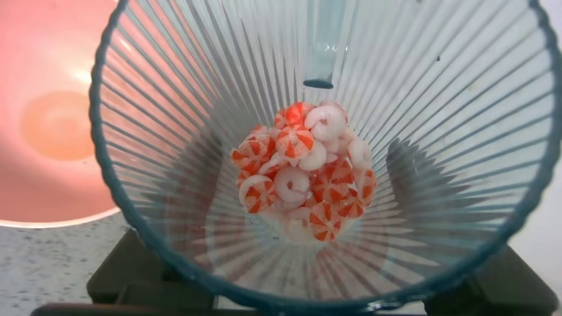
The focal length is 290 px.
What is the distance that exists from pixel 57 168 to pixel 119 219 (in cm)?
5.8

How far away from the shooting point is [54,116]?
0.653 ft

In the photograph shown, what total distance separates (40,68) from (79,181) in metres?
0.083

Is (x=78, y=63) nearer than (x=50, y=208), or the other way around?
(x=50, y=208)

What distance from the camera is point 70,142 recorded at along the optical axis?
201 mm

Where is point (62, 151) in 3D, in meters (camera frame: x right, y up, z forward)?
(-0.151, 0.007, 0.197)

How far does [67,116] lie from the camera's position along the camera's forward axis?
0.203 m

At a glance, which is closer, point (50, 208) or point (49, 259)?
point (50, 208)

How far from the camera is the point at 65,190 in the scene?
183 mm

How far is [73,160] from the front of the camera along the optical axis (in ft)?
0.654

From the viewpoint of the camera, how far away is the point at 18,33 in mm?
180

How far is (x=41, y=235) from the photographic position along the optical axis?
19.6 cm

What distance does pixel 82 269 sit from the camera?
0.673 ft

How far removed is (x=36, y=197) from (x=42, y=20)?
4.45 inches

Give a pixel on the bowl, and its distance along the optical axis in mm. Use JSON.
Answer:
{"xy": [53, 79], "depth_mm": 201}

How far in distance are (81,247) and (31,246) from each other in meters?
0.029

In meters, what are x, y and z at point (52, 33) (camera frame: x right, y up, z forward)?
(-0.153, 0.086, 0.191)

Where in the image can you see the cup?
(457, 132)
